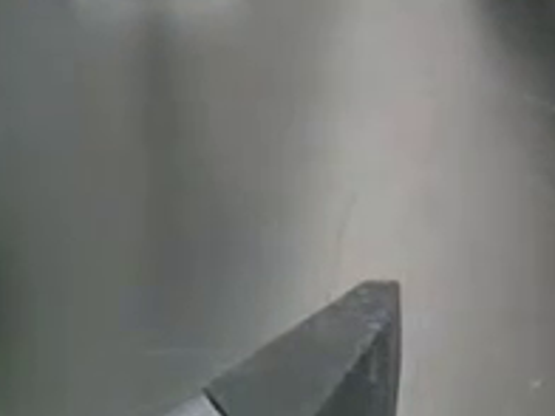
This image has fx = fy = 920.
Give the 3D distance separating the spot at (270, 369) and the spot at (55, 15).
A) 1.274 metres
B) 0.686 metres
B
Give the 3D distance separating the spot at (287, 97) and the spot at (174, 304).
A) 0.340 metres
B) 0.130 metres
C) 0.210 metres
C
Give the 3D distance separating the spot at (335, 100) and the spot at (100, 329).
A) 0.447 metres
B) 0.237 metres
C) 0.125 metres
B
depth from camera for the spot at (100, 329)
A) 0.755 metres
B) 0.121 metres
C) 0.223 metres
D) 0.410 metres
D
